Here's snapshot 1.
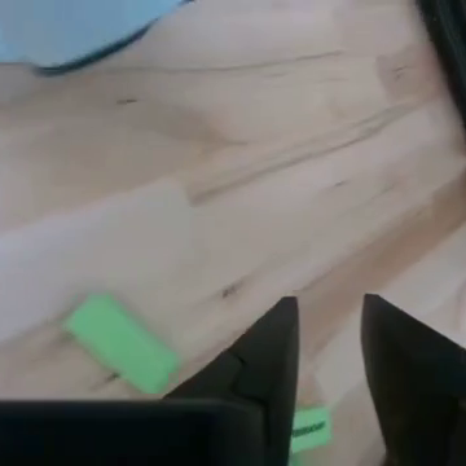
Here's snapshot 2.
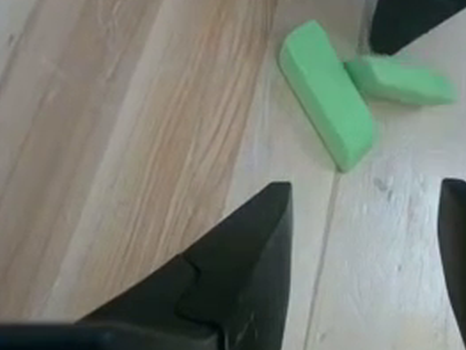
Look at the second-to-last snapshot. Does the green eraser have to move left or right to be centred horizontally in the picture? Right.
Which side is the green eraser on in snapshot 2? Right.
